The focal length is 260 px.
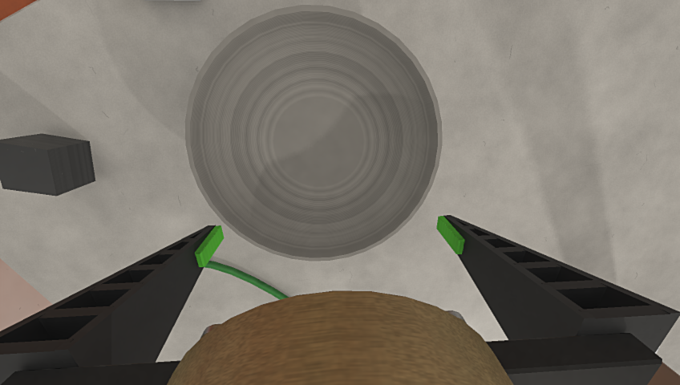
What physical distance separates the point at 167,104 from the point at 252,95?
6.9 centimetres

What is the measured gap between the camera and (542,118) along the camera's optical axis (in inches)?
8.53

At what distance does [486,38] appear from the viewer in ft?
0.631

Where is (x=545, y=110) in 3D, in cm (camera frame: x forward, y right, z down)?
(21.4, 17.2, -6.9)

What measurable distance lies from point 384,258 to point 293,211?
0.350 feet

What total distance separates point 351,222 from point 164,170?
16.1 centimetres

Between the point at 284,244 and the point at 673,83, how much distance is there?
0.346m

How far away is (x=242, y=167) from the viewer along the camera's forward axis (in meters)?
0.199

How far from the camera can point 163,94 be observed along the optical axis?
0.631ft

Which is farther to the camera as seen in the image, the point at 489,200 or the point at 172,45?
the point at 489,200

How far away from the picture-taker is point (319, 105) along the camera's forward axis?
0.650 ft

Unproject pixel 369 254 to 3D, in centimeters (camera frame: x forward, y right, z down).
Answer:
(25.6, 2.9, 6.2)

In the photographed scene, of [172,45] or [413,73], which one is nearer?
[413,73]

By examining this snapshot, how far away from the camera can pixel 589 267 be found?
0.916 feet

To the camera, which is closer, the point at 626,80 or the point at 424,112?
the point at 424,112

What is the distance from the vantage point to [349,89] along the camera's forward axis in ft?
0.634

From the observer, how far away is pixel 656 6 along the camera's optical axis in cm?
19.1
